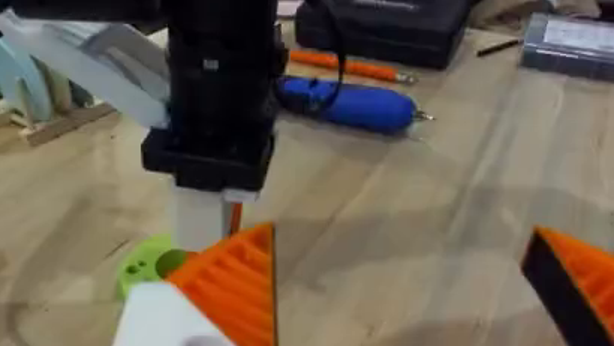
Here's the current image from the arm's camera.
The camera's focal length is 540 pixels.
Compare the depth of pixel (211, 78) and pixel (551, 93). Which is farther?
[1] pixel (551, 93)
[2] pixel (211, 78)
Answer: 1
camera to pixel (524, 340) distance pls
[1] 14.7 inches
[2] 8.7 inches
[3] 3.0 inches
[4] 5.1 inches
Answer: 1
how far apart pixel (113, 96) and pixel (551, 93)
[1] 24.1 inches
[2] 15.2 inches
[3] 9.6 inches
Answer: 1
